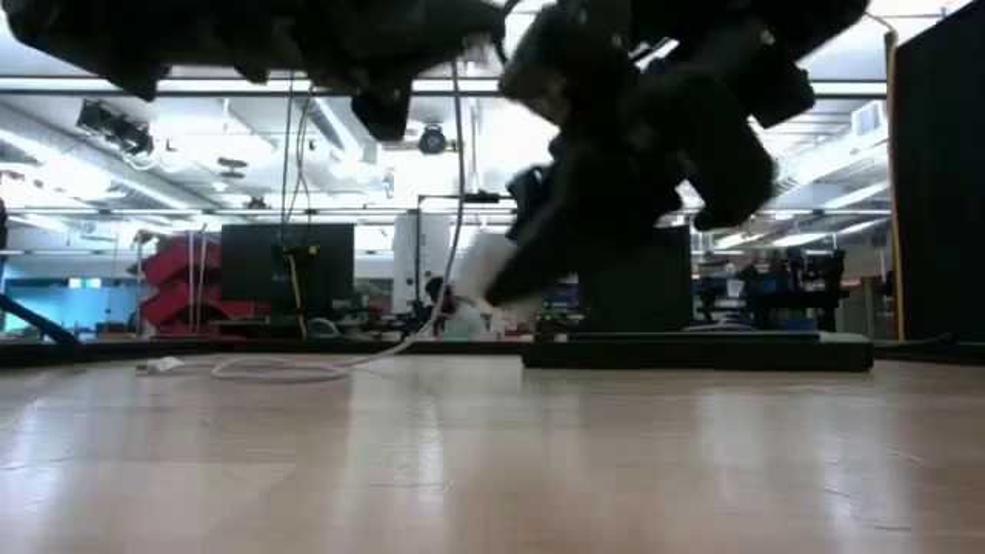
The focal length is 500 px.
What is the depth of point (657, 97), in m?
0.17
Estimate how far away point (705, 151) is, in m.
0.17
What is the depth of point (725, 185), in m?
0.17
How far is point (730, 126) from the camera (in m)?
0.17
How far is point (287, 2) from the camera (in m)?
0.24
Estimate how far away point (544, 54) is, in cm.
22.9
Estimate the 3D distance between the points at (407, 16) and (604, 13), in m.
0.09
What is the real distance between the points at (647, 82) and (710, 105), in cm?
2.5
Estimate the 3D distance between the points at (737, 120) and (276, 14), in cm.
21.2
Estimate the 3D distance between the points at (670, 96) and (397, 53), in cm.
15.6
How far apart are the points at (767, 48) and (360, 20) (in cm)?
20.4
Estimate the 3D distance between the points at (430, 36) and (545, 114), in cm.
7.4
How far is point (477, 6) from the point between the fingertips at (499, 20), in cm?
1.3
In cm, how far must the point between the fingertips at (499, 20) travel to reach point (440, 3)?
3.0
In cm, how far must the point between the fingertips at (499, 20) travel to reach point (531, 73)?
3.3
